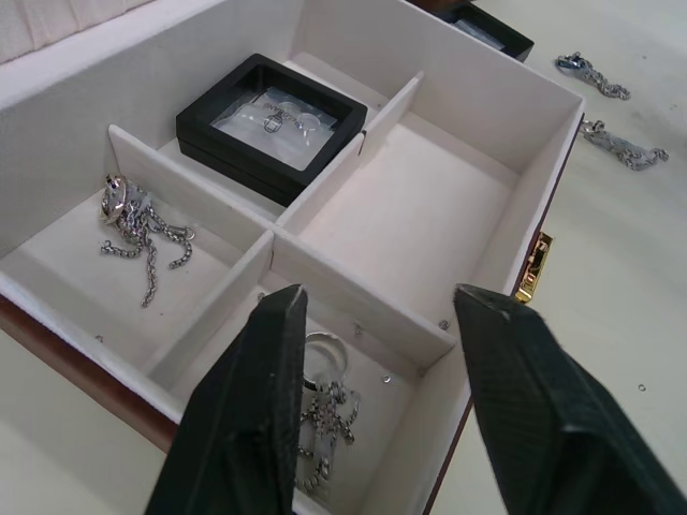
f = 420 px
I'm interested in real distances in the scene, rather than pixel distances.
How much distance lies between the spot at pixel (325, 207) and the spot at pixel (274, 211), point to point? roughly 0.9 inches
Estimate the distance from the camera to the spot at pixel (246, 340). roughly 2.9 inches
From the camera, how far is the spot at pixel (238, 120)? roughly 8.0 inches
